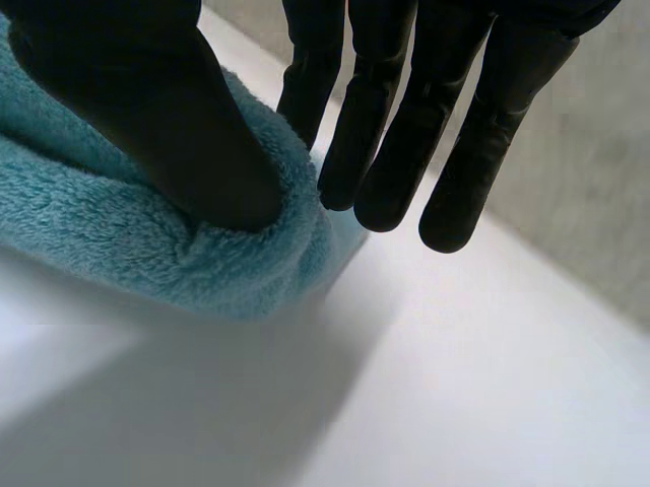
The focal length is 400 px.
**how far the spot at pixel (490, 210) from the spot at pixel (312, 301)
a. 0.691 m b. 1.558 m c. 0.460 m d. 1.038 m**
c. 0.460 m

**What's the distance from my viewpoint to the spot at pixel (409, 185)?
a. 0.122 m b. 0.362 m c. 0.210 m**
a. 0.122 m

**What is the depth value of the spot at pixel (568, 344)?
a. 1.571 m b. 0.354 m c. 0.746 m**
b. 0.354 m

